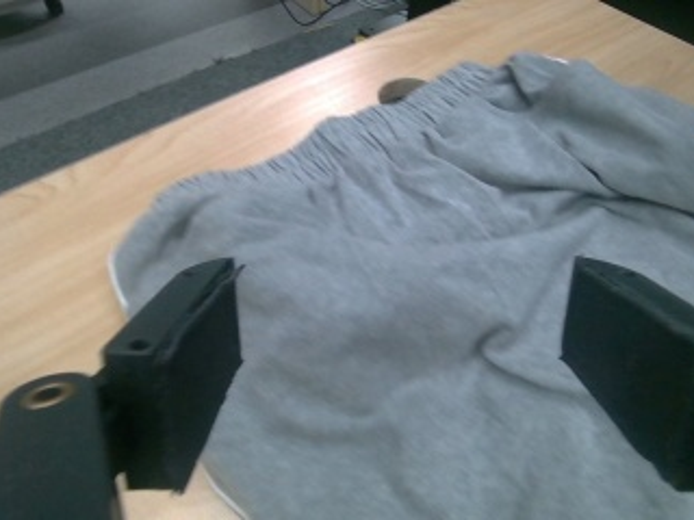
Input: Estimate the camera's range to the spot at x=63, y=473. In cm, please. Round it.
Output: Roughly 5 cm.
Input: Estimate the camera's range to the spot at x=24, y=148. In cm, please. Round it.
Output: Roughly 119 cm.
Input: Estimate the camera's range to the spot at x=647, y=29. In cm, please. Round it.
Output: Roughly 42 cm.
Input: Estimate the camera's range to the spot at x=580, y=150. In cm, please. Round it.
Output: Roughly 29 cm.
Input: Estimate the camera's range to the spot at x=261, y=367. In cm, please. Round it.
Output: Roughly 21 cm.
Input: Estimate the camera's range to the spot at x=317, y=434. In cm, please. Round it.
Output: Roughly 20 cm.
